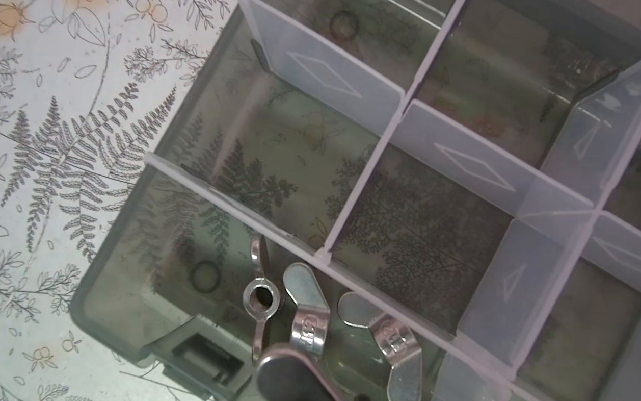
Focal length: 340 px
estimated depth of the spot at [308, 158]:
180 mm
sensor-to-spot at [384, 59] distance:
182 mm
distance between the spot at [308, 158] and the spot at [384, 59]:
62 mm
real distance the spot at [610, 74] to the spot at [556, 238]:
77 mm
larger camera distance the spot at [556, 238] or the spot at [404, 196]:
the spot at [404, 196]
range to the spot at [610, 74]:
148 mm
the spot at [178, 26] z distance from camera:
193 mm
